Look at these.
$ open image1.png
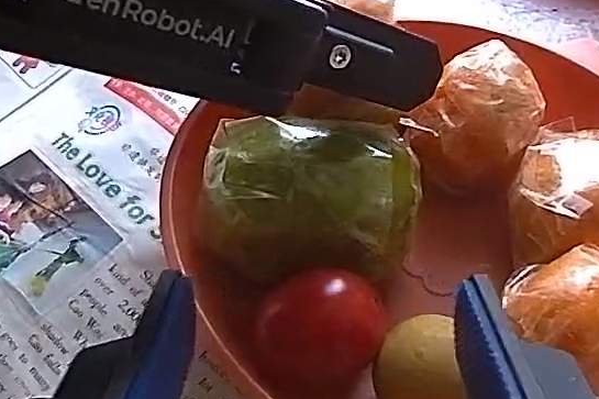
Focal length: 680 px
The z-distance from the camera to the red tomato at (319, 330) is 13.8 centimetres.
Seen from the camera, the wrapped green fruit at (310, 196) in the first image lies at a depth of 14.8 centimetres.
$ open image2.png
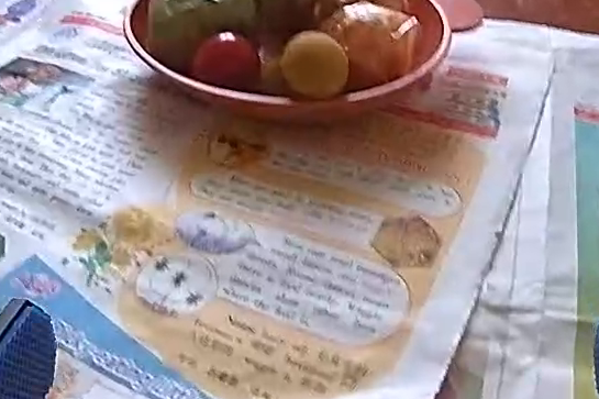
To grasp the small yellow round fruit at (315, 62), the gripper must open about 2.7 centimetres.
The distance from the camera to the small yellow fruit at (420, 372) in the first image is 13.7 centimetres.
